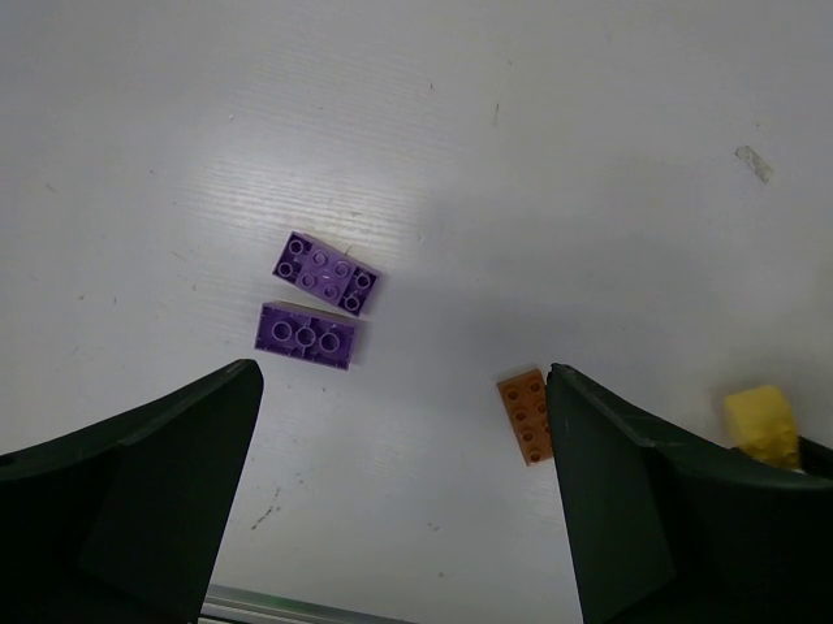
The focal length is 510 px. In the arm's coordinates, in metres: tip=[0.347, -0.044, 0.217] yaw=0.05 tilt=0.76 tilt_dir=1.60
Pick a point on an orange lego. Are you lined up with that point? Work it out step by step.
Orange lego: pixel (522, 393)
Spot straight below the gripper: (404, 304)
Gap right in the image ≈ 0.083 m
Gap up in the image ≈ -0.061 m
Image right, in the arm's axes = (cos(yaw), sin(yaw)) = (cos(0.05), sin(0.05)) = (0.999, 0.050)
Image up, in the arm's axes = (-sin(yaw), cos(yaw)) = (-0.050, 0.999)
Move = gap right × image right + gap up × image up = 0.083 × (0.999, 0.050) + (-0.061) × (-0.050, 0.999) = (0.086, -0.057) m
Goal = tip + move = (0.347, -0.044) + (0.086, -0.057) = (0.433, -0.101) m
Length of the move = √(0.086² + (-0.057)²) = 0.103 m
Lined up (within 0.02 m)? 0.103 ≥ 0.02, so no
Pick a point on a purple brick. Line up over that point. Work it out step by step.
Purple brick: pixel (296, 332)
Spot straight below the gripper: (404, 304)
Gap right in the image ≈ -0.072 m
Gap up in the image ≈ -0.017 m
Image right, in the arm's axes = (cos(yaw), sin(yaw)) = (cos(0.05), sin(0.05)) = (0.999, 0.050)
Image up, in the arm's axes = (-sin(yaw), cos(yaw)) = (-0.050, 0.999)
Move = gap right × image right + gap up × image up = -0.072 × (0.999, 0.050) + (-0.017) × (-0.050, 0.999) = (-0.071, -0.021) m
Goal = tip + move = (0.347, -0.044) + (-0.071, -0.021) = (0.276, -0.065) m
Length of the move = √((-0.071)² + (-0.021)²) = 0.074 m
Lined up before moving (within 0.02 m)? 0.074 ≥ 0.02, so no
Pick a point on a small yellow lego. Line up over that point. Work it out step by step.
Small yellow lego: pixel (759, 412)
Spot straight below the gripper: (404, 304)
Gap right in the image ≈ 0.232 m
Gap up in the image ≈ -0.067 m
Image right, in the arm's axes = (cos(yaw), sin(yaw)) = (cos(0.05), sin(0.05)) = (0.999, 0.050)
Image up, in the arm's axes = (-sin(yaw), cos(yaw)) = (-0.050, 0.999)
Move = gap right × image right + gap up × image up = 0.232 × (0.999, 0.050) + (-0.067) × (-0.050, 0.999) = (0.235, -0.055) m
Goal = tip + move = (0.347, -0.044) + (0.235, -0.055) = (0.582, -0.099) m
Length of the move = √(0.235² + (-0.055)²) = 0.241 m
Lined up before moving (within 0.02 m)? 0.241 ≥ 0.02, so no
